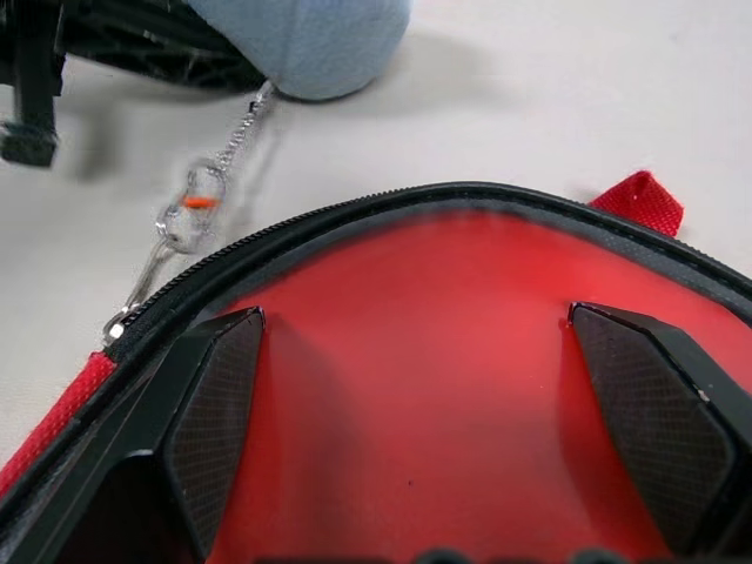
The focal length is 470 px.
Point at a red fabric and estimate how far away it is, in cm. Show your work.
Pixel: (638, 199)
Opposite edges: (615, 187), (683, 213)
Size in the image = √((683 − 615)² + (213 − 187)²) = 73 px
True size ≈ 2.3 cm
Distance from the camera = focal length × true size ÷ size in the image = 470 × 2.3 ÷ 73 = 14.8 cm
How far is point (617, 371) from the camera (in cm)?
8.4
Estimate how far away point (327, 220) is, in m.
0.12
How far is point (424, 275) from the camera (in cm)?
11.2
